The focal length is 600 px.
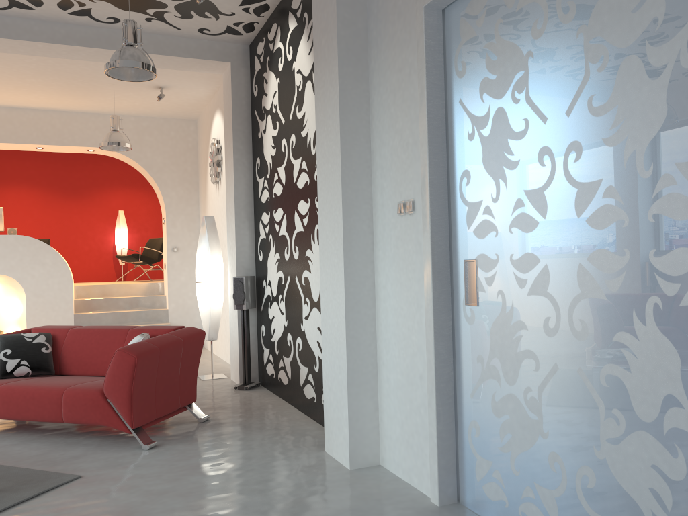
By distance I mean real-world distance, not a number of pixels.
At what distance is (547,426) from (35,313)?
25.6ft

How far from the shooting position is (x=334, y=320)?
12.0 feet

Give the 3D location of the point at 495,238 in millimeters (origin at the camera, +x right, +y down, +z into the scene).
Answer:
(674, -88, 2650)

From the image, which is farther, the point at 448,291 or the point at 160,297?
the point at 160,297

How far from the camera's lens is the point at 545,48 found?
2334mm

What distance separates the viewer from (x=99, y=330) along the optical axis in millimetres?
4933

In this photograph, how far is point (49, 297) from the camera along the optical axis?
8361mm

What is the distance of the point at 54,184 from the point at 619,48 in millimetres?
11119

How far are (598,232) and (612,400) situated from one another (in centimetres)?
59

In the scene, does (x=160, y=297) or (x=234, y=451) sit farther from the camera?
(x=160, y=297)

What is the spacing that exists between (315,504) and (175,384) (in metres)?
1.90

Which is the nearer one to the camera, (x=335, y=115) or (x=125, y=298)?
(x=335, y=115)

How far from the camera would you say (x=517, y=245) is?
2.52 meters

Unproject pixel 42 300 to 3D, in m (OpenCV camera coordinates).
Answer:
(-4.21, 0.60, 8.33)

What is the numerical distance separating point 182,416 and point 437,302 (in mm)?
2836

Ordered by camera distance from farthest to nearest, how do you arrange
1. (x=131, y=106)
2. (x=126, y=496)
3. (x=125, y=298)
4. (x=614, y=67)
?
(x=125, y=298), (x=131, y=106), (x=126, y=496), (x=614, y=67)

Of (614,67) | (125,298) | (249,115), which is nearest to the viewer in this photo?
(614,67)

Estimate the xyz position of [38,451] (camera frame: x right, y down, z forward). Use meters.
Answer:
(-2.06, 1.31, 4.02)

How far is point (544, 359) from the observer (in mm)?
2380

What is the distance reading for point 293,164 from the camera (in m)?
4.93

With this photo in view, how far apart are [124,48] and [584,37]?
11.5 feet

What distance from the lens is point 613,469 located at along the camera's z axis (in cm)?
208

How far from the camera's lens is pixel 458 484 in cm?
300
